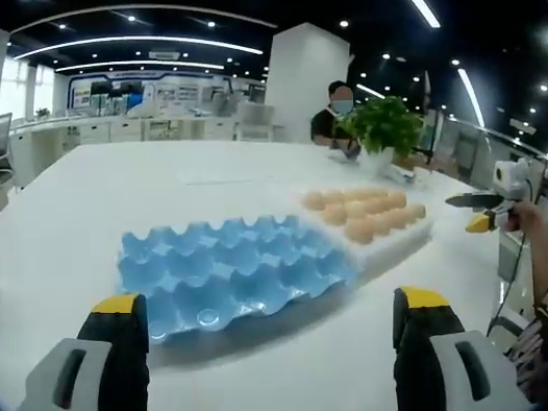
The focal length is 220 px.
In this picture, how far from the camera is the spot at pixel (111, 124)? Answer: The camera sees the spot at pixel (111, 124) at a depth of 75.7 inches.
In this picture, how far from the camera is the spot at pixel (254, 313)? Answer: The camera sees the spot at pixel (254, 313) at a depth of 6.2 inches.
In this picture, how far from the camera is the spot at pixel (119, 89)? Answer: The camera sees the spot at pixel (119, 89) at a depth of 153.4 inches.
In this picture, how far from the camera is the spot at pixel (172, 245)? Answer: The camera sees the spot at pixel (172, 245) at a depth of 8.9 inches.
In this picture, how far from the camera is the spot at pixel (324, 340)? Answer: The camera sees the spot at pixel (324, 340) at a depth of 6.7 inches.
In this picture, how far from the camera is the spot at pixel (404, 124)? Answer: The camera sees the spot at pixel (404, 124) at a depth of 28.1 inches.
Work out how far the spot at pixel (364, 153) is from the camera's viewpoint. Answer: The spot at pixel (364, 153) lies at roughly 34.4 inches from the camera.
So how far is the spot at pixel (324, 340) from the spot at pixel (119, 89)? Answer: The Euclidean distance from the spot at pixel (324, 340) to the spot at pixel (119, 89) measures 241.0 inches.
